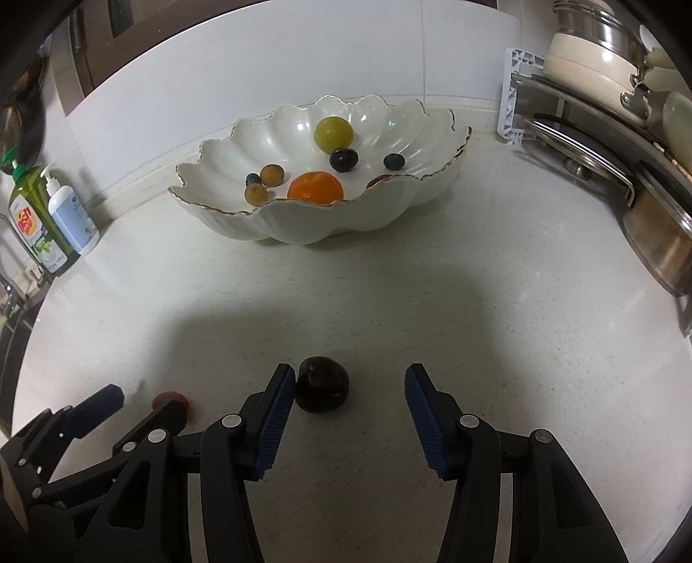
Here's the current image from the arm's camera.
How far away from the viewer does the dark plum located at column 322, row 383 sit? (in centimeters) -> 12.1 cm
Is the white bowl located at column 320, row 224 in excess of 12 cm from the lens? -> Yes
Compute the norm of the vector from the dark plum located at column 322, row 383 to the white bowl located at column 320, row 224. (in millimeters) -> 91 mm
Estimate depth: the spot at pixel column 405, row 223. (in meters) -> 0.217 m
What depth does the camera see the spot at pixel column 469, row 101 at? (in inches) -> 12.5 in
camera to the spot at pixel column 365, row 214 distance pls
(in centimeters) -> 15.5 cm
